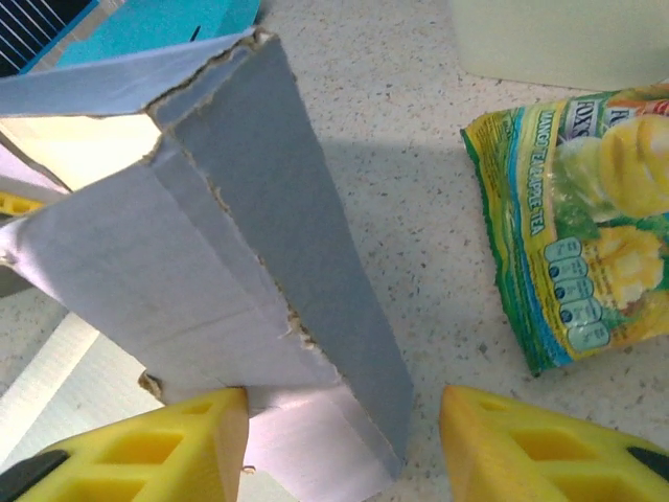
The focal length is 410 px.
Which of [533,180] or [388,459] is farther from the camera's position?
[533,180]

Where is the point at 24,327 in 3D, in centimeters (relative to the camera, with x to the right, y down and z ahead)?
(-21.7, 5.1, 28.2)

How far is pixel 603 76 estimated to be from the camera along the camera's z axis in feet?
0.68

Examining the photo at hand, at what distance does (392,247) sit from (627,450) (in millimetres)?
152

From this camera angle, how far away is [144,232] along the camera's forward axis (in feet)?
0.21

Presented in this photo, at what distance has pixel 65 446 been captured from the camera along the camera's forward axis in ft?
0.21

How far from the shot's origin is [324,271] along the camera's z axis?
8.9cm

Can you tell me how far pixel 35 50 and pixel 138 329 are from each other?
80.6cm

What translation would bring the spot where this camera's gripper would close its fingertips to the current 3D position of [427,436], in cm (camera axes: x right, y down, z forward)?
(3.4, 3.6, 6.5)

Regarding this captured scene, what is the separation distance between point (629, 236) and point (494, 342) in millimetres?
62

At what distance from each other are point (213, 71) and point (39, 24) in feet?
2.70

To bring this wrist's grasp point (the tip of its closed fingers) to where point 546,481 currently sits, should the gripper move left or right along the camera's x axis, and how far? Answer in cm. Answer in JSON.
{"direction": "right", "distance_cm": 2.7}

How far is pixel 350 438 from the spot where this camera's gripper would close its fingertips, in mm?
22

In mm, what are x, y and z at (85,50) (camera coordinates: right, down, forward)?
(-298, -243, 481)

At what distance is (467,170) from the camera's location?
21.8cm

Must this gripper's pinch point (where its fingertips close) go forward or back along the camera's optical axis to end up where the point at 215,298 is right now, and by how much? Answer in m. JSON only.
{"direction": "back", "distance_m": 0.021}

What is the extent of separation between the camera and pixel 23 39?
0.64 meters

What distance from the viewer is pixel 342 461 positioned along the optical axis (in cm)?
11.9

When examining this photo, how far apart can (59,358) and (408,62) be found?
302 mm

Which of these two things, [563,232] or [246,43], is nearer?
[246,43]

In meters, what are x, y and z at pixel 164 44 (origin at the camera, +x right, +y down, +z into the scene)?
(-0.172, -0.211, 0.406)

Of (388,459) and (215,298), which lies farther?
(388,459)

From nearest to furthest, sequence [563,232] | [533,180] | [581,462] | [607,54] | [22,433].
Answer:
[581,462] < [563,232] < [533,180] < [607,54] < [22,433]

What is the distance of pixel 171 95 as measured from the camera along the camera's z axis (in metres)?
0.06

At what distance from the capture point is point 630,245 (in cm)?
13.4

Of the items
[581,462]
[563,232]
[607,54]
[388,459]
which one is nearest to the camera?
[581,462]

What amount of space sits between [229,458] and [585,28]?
0.765ft
